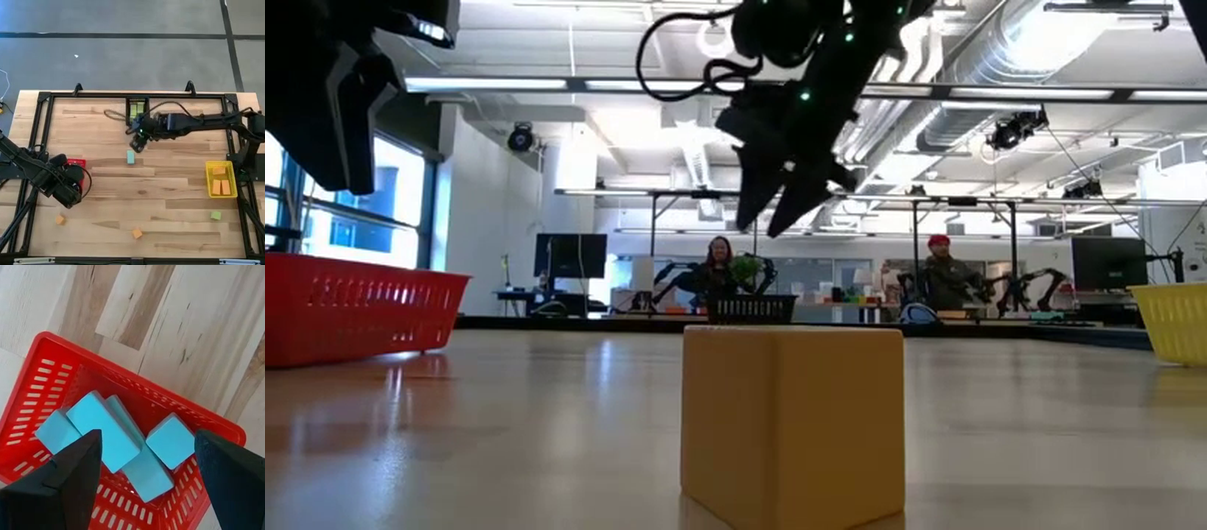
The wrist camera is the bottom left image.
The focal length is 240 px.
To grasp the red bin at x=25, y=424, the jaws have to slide left.
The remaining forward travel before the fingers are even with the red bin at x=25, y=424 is 8 cm.
